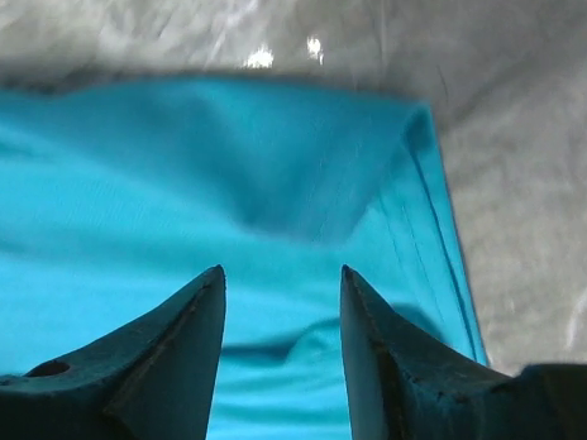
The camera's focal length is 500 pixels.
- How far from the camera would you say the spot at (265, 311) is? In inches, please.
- 9.2 in.
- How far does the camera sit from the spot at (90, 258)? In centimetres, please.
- 21.9 cm.
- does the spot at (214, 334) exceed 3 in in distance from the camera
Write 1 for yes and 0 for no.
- 1
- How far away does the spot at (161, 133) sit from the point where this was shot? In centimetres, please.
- 16.0 cm.
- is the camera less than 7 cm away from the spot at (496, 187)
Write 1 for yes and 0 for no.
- 0
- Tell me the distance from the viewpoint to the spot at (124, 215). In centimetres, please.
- 20.2 cm.
